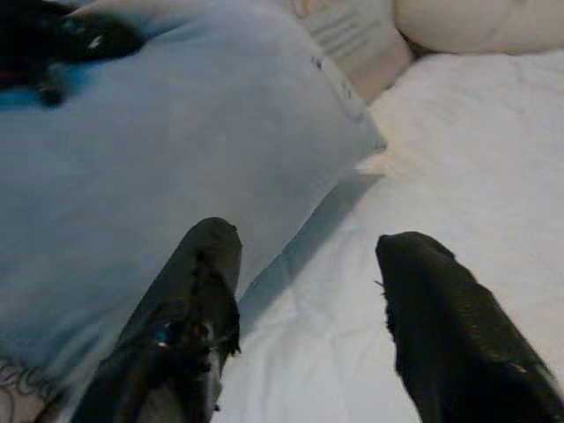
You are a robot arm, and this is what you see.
**As seen in the photo, which lies farther from the camera: pixel (511, 293) or pixel (315, 378)?**
Pixel (511, 293).

**What is the depth value of pixel (471, 302)?**
2.6 in.

**Order pixel (36, 406) and pixel (523, 36) by distance to the camera: which is closest?**
Pixel (36, 406).

**What's the camera's distance to pixel (489, 166)?**
18.0 in.

**If I'm looking through this camera, how far away is pixel (201, 35)?**
11.4 in.

**Can you estimate how far pixel (201, 35) is from pixel (489, 166)?**
15.0 in.

**In the actual world, pixel (523, 36) is how far from pixel (471, 302)?**
41.2 in.

**If you stretched a string from pixel (511, 293) straight to pixel (315, 378), how long would it be?**
6.9 in.

